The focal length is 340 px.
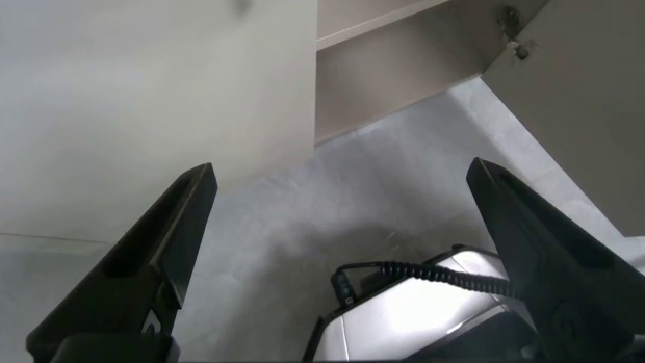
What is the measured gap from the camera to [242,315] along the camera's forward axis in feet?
2.11

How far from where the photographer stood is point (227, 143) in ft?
1.31

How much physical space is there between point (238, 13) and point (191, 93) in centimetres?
8.3

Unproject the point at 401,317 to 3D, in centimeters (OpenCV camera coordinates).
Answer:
(10.2, 17.6, 43.8)

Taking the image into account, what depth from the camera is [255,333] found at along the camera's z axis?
0.64 metres

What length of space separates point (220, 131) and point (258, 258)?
1.203ft

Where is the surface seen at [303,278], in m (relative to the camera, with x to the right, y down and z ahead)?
(-0.038, 0.189, 0.664)

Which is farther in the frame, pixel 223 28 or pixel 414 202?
pixel 414 202

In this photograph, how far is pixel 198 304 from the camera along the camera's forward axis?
641mm

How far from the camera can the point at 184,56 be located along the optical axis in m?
0.23

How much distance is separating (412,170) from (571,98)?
0.30 metres

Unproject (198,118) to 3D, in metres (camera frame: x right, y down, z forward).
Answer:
(-0.114, -0.059, 0.313)

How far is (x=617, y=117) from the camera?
486 millimetres

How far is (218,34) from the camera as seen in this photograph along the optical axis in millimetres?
226

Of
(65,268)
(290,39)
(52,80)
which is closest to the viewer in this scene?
(52,80)

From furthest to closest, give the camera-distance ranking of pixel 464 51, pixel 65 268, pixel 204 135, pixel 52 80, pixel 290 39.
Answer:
pixel 464 51 > pixel 65 268 > pixel 204 135 > pixel 290 39 > pixel 52 80

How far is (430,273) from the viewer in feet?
1.46

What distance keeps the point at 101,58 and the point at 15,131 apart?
84 mm

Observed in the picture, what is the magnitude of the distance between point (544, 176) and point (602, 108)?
268mm

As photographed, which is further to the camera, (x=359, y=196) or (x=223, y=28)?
(x=359, y=196)

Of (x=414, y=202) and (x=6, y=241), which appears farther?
(x=414, y=202)

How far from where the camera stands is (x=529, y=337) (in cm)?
45.3

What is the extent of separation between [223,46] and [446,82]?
0.51m
